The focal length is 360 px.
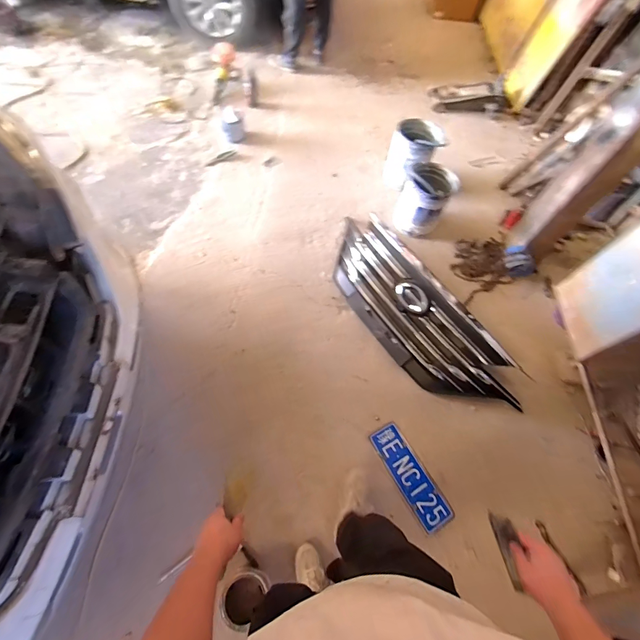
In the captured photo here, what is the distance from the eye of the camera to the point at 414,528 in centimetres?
143.1

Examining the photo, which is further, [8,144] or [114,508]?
[114,508]

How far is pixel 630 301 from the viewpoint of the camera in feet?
5.196

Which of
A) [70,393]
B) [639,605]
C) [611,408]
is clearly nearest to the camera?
[70,393]

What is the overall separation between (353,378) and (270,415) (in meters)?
0.436

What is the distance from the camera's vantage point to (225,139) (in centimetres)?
254.5

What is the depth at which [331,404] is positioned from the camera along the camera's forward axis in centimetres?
168.7

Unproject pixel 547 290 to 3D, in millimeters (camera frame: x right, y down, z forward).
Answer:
(1292, -167, 2044)

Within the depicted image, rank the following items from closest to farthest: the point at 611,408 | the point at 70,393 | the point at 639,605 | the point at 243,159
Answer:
the point at 70,393 → the point at 639,605 → the point at 611,408 → the point at 243,159

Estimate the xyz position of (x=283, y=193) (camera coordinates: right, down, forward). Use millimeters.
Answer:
(-245, -842, 2392)

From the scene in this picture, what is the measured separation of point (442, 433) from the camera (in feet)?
5.609

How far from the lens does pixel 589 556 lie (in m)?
1.466

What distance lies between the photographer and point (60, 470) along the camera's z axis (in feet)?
3.230

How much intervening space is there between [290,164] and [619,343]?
2159 millimetres

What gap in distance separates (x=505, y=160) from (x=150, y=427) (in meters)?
2.681

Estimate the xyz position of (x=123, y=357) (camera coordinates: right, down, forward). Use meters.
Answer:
(-0.699, 0.133, 1.280)

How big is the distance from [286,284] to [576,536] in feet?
5.772

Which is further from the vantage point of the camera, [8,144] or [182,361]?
[182,361]

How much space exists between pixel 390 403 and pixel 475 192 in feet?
5.147

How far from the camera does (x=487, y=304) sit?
2.103 metres

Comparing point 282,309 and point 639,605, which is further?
point 282,309

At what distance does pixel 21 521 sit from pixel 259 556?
2.597 feet

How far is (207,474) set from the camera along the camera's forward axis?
1.531 metres
